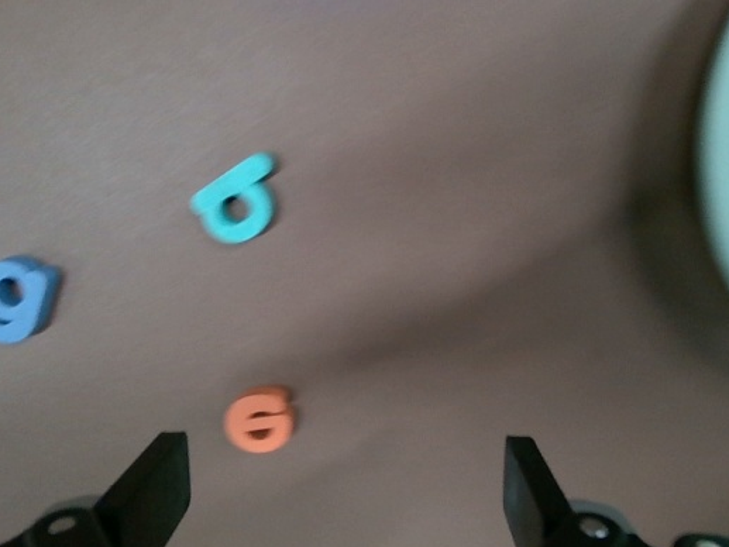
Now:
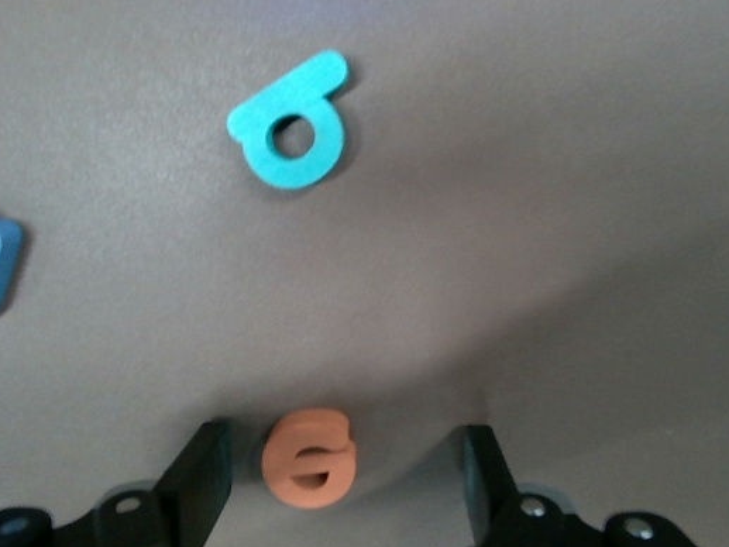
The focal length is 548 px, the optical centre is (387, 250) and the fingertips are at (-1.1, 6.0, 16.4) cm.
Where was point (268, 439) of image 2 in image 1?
[230, 407]
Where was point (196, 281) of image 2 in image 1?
[176, 303]
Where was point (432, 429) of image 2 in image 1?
[345, 390]
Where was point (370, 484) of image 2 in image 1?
[307, 430]
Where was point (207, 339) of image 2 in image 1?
[186, 341]
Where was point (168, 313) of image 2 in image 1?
[159, 325]
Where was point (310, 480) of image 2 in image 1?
[261, 433]
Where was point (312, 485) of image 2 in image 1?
[262, 437]
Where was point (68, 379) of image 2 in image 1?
[92, 372]
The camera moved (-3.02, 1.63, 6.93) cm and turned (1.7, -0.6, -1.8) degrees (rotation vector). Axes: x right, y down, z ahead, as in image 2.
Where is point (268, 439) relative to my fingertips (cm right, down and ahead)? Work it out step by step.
Same point in image 1: (230, 407)
Lens distortion: small
Without the rotation = (230, 407) rotated by (-1.7, 0.6, 1.8) degrees = (230, 419)
Parallax in x = 230 − 268 = -38 px
Pixels from centre = 230 − 387 = -157 px
Depth = (focal length × move right − pixels from centre × move ahead) ÷ parallax = (548 × (-3.02) − (-157) × 6.93) ÷ (-38) = (-1654.96 − (-1088.01)) ÷ (-38) = -566.95 ÷ (-38) = 14.9 cm
Right of the camera = (x − centre x) × depth ÷ focal length = (268 − 387) × 14.9 ÷ 548 = -3.2 cm
Down from the camera = (y − centre y) × depth ÷ focal length = (439 − 250) × 14.9 ÷ 548 = 5.1 cm
From the fingertips = (right, down, depth) − fingertips = (-3.2, 5.1, 14.9) − (-1.1, 6.0, 16.4) = (-2.1, -0.9, -1.5) cm
Between the fingers? maybe
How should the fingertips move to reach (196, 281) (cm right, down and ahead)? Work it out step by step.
Same point in image 1: (176, 303)
Lens distortion: small
Without the rotation = (176, 303) rotated by (-1.7, 0.6, 1.8) degrees = (180, 313)
Parallax in y = 313 − 281 = 32 px
Pixels from centre = 313 − 250 = 63 px
Depth = (focal length × move down − pixels from centre × move ahead) ÷ parallax = (548 × 1.63 − 63 × 6.93) ÷ 32 = (893.24 − 436.59) ÷ 32 = 456.65 ÷ 32 = 14.3 cm
Right of the camera = (x − centre x) × depth ÷ focal length = (196 − 387) × 14.3 ÷ 548 = -5.0 cm
Down from the camera = (y − centre y) × depth ÷ focal length = (281 − 250) × 14.3 ÷ 548 = 0.8 cm
From the fingertips = (right, down, depth) − fingertips = (-5.0, 0.8, 14.3) − (-1.1, 6.0, 16.4) = (-3.9, -5.2, -2.1) cm
Between the fingers? no
